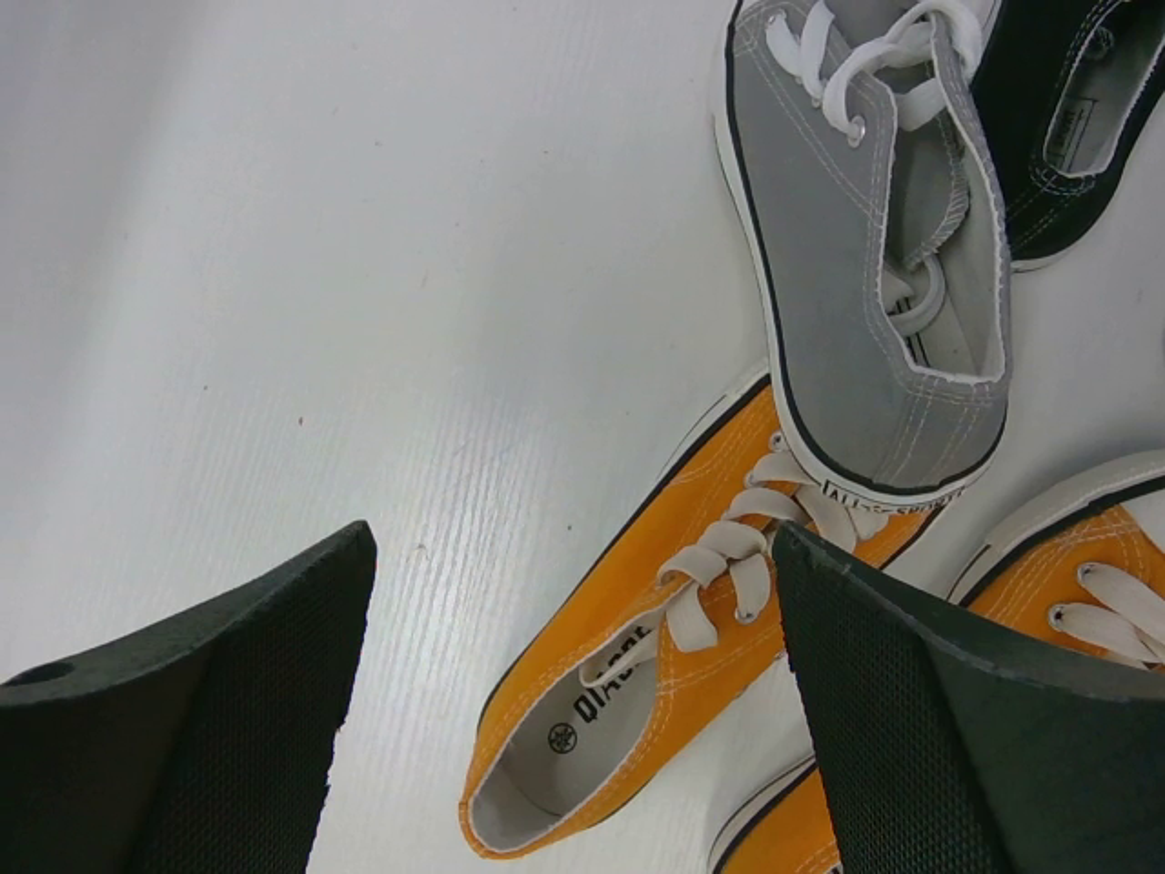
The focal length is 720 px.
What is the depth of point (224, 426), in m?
0.341
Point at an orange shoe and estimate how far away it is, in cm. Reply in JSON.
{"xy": [668, 627], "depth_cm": 22.4}
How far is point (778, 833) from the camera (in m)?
0.242
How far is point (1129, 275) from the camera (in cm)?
27.8
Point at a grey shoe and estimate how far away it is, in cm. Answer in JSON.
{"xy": [860, 177], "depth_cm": 21.6}
